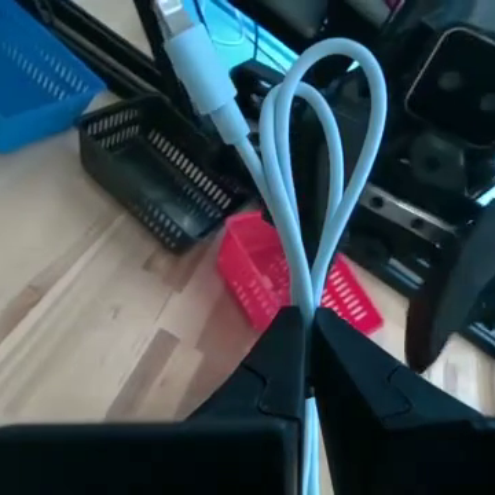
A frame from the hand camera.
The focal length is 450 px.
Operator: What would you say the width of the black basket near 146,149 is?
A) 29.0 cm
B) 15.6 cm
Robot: B) 15.6 cm
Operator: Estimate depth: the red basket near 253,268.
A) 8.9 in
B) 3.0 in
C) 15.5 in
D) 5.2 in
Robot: C) 15.5 in
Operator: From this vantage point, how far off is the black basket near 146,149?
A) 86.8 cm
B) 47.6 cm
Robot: B) 47.6 cm
